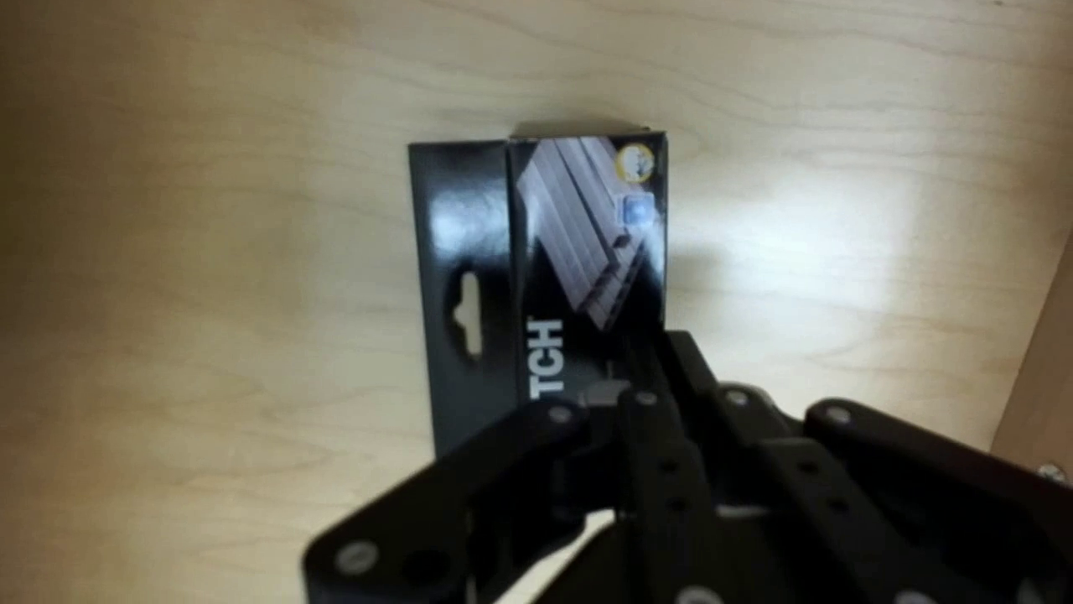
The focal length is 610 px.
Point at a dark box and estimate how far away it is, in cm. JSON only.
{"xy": [538, 208], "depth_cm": 15.3}
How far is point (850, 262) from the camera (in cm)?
19.6
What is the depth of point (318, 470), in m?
0.213
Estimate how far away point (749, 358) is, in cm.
20.4
